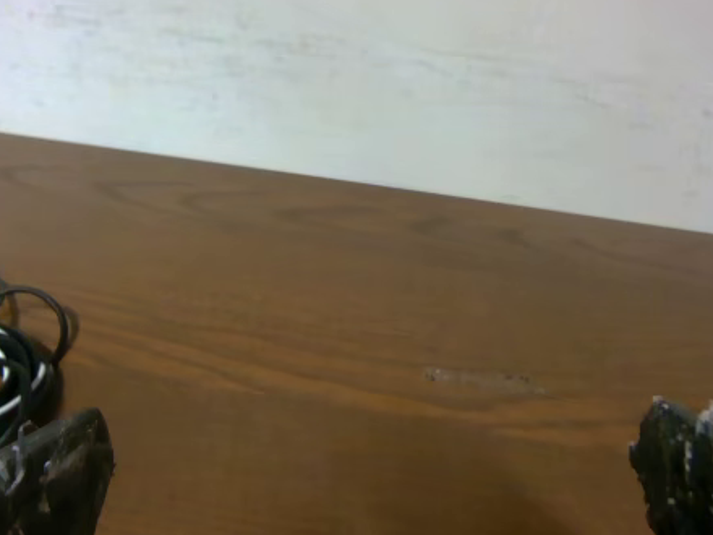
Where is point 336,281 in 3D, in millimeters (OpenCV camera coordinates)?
(-17, 12, 439)

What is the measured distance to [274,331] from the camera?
37.7 centimetres

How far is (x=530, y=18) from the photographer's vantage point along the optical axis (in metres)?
0.509

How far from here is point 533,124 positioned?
21.97 inches

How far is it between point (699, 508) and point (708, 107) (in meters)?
0.576

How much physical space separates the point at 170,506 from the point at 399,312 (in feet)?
0.698

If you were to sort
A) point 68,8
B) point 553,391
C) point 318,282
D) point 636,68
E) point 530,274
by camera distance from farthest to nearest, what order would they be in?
point 68,8, point 636,68, point 530,274, point 318,282, point 553,391

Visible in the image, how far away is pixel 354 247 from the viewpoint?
1.606 feet

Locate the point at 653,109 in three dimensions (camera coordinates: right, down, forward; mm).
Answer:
(306, -163, 534)

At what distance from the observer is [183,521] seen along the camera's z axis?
0.251 metres

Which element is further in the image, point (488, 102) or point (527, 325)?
point (488, 102)

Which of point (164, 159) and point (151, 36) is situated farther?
point (164, 159)

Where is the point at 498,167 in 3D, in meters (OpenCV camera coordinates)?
(0.159, -0.111, 0.587)

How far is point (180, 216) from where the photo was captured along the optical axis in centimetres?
50.8

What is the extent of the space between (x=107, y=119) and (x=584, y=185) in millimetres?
555

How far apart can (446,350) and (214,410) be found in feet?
0.536

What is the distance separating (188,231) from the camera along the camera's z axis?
0.485 metres

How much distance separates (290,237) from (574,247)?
0.285 metres

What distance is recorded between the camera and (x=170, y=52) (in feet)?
1.872

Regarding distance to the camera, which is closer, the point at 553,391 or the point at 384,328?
the point at 553,391

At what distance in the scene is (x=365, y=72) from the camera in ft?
1.817

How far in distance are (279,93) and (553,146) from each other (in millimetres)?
304

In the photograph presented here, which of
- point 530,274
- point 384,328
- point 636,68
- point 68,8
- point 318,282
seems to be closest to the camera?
point 384,328
